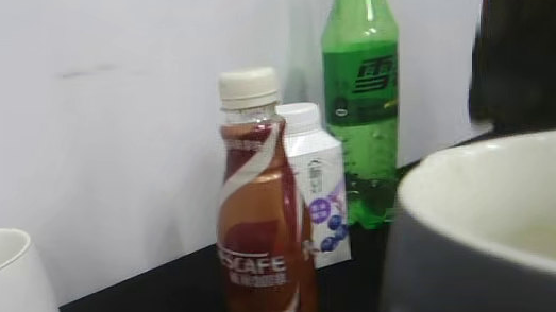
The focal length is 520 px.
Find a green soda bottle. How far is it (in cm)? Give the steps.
Location: (360, 34)
Edge pixels: (326, 108), (398, 108)
Size in the image = 398 − 326 = 72 px
True size ≈ 5.5 cm
Distance from the camera = focal length × true size ÷ size in the image = 520 × 5.5 ÷ 72 = 39.7 cm
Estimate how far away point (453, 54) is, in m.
0.605
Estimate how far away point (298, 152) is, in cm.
36.5
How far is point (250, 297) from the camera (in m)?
0.295
